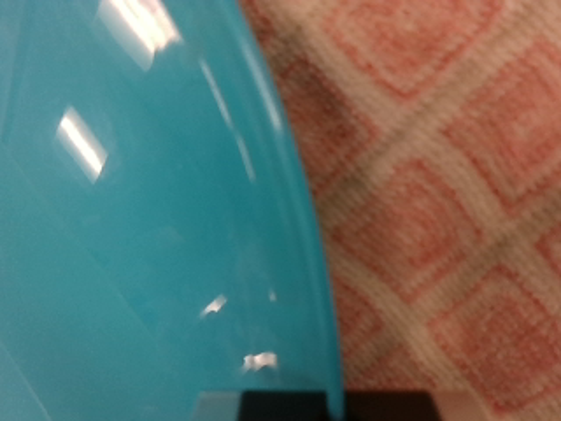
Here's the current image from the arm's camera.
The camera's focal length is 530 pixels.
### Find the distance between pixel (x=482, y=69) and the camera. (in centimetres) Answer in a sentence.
The depth of pixel (x=482, y=69) is 7.0 cm.

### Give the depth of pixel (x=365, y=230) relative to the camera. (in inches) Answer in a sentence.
Pixel (x=365, y=230) lies at roughly 3.3 in from the camera.

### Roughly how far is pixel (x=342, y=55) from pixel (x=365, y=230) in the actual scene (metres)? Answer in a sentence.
The distance from pixel (x=342, y=55) to pixel (x=365, y=230) is 0.026 m.

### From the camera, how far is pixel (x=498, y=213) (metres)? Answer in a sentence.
The camera is separated from pixel (x=498, y=213) by 0.073 m.

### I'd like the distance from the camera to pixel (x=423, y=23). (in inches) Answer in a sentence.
The estimated depth of pixel (x=423, y=23) from the camera is 2.8 in.

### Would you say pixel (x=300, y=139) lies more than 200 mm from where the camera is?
No

